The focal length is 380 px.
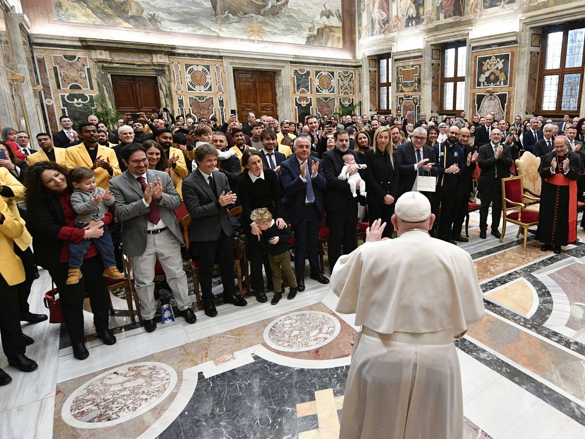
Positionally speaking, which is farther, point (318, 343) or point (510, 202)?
point (510, 202)

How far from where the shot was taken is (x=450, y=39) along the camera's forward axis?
1383cm

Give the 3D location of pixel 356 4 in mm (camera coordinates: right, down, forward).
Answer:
(2970, -9907, 17449)

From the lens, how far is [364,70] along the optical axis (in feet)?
57.6

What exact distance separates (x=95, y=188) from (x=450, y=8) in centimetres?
1459

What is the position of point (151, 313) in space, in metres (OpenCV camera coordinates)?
(-1.44, 0.96, 3.92)

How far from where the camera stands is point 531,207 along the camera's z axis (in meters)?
5.88

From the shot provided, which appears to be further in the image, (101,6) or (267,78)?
(267,78)

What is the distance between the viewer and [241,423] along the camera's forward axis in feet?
8.75

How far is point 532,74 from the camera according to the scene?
475 inches

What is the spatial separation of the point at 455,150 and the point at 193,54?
11364 millimetres

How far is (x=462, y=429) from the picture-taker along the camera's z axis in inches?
73.0

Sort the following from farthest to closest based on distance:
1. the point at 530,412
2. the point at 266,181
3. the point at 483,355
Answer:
1. the point at 266,181
2. the point at 483,355
3. the point at 530,412

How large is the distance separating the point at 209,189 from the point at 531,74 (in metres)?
12.5

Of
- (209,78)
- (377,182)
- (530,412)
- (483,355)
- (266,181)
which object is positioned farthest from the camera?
(209,78)

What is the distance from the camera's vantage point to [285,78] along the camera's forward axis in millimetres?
16165

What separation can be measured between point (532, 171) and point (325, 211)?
3.83 meters

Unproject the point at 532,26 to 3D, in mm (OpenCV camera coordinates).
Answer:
(7305, -5884, 11436)

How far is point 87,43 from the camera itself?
38.8 ft

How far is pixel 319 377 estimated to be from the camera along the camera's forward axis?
3065 millimetres

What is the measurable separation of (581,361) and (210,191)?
144 inches

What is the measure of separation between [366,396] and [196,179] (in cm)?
274

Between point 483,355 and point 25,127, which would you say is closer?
point 483,355
